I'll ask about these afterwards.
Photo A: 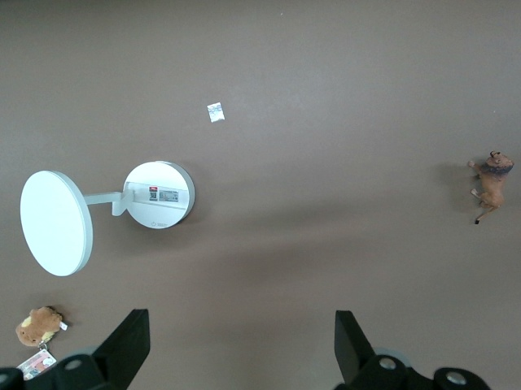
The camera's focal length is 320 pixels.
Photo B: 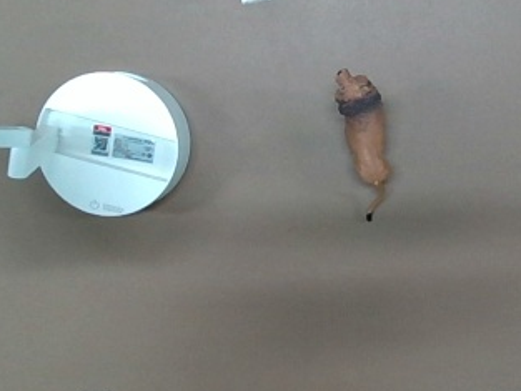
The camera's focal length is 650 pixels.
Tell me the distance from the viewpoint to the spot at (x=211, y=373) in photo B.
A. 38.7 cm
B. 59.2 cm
B
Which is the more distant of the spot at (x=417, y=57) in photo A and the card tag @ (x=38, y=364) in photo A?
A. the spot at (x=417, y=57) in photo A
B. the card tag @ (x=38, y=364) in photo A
B
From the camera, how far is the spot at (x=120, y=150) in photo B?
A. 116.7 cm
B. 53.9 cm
B
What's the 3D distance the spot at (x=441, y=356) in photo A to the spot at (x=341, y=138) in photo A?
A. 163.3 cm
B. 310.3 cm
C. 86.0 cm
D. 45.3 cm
D
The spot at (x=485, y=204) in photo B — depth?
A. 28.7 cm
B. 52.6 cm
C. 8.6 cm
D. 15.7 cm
B
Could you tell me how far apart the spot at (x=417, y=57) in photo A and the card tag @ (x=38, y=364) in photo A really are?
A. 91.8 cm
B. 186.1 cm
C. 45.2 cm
A
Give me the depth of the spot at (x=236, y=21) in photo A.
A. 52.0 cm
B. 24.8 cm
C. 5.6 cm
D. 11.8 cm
A
